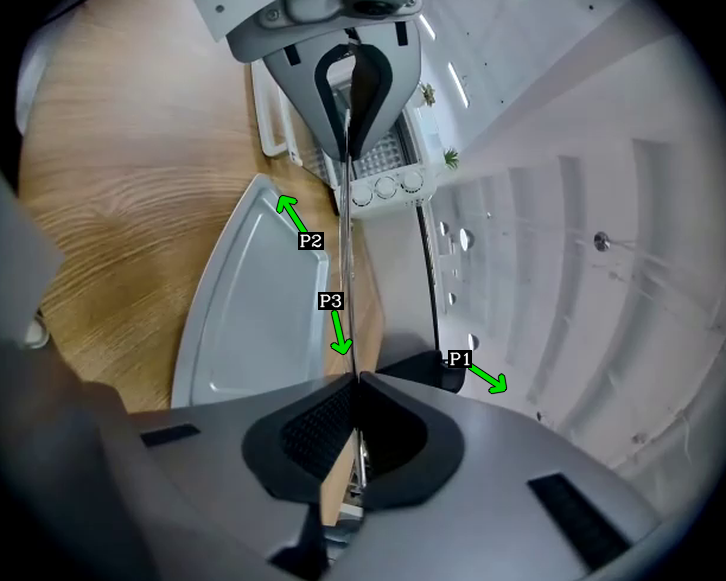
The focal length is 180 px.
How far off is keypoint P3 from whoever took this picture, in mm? Approximately 391 mm.
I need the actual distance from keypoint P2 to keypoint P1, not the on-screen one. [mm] 5909 mm
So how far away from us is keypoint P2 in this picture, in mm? 239 mm from the camera.
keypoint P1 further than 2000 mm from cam yep
